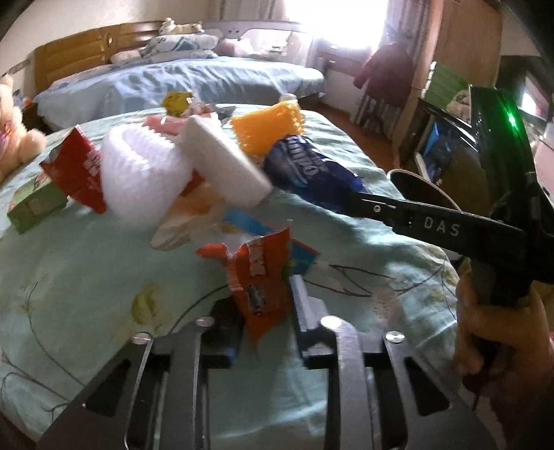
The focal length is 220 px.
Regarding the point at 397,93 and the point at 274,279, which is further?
the point at 397,93

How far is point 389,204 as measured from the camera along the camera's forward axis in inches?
5.29

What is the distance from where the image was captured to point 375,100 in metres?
1.824

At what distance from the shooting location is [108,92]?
0.342m

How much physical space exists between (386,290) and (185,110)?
32.3cm

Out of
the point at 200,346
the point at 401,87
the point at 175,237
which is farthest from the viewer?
the point at 401,87

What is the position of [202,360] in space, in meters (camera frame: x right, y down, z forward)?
(-0.025, 0.046, 0.060)

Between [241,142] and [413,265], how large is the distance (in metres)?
0.214

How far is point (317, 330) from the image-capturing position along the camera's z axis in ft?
0.246

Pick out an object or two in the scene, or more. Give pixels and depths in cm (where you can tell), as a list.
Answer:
- green carton (32,206)
- green bedspread (83,294)
- orange snack wrapper (258,273): 9.6 cm
- red wrapper (77,167)

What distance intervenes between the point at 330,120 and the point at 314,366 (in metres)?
2.362

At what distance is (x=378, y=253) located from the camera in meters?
0.172

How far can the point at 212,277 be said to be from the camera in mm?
133

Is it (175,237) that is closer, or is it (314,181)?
(175,237)

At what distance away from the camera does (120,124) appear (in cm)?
28.1

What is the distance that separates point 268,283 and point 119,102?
53.9 centimetres

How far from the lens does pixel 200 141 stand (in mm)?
129

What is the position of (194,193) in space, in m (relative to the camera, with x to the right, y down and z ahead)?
(-0.074, -0.029, 0.186)
